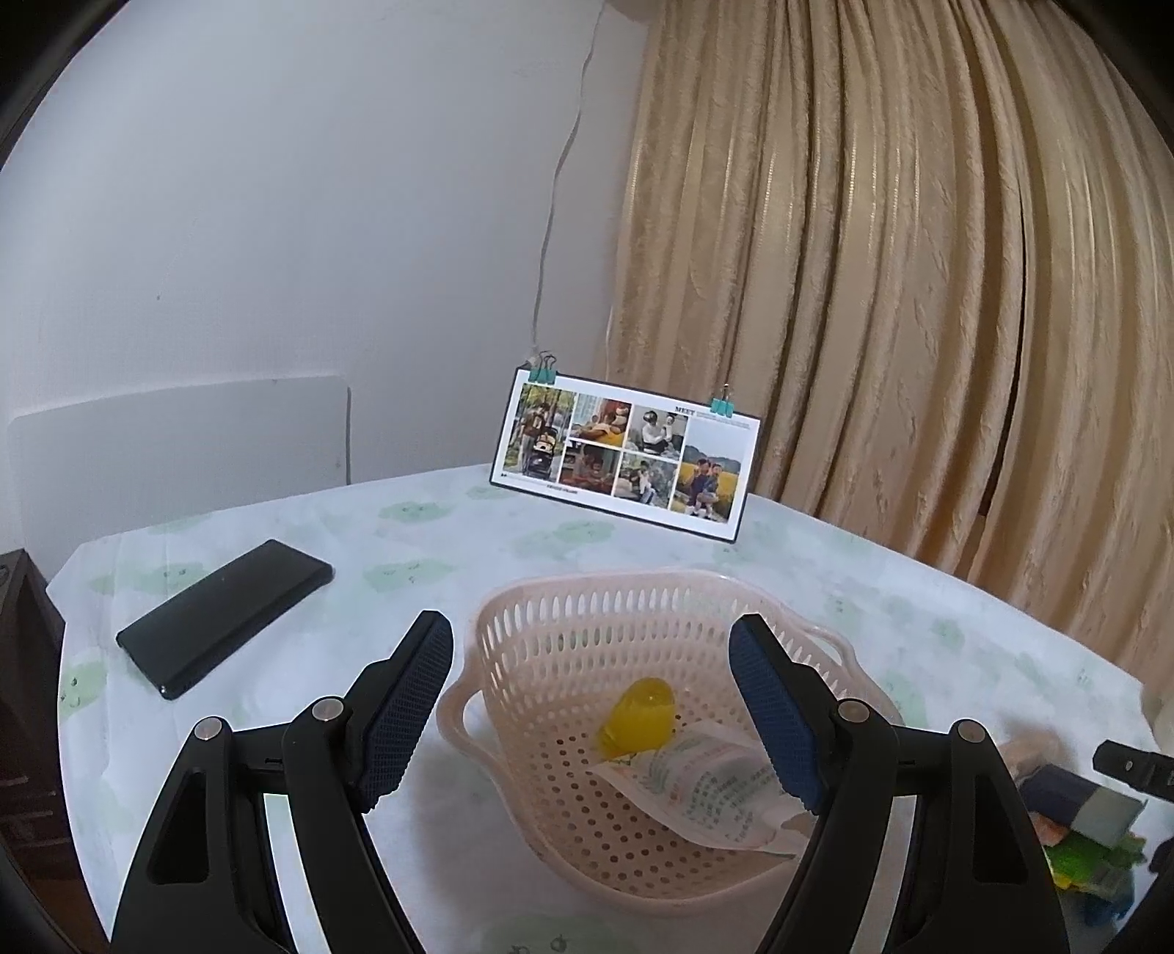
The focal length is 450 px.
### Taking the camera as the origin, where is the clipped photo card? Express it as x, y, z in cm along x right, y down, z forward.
(0.9, -5.9, 50.6)

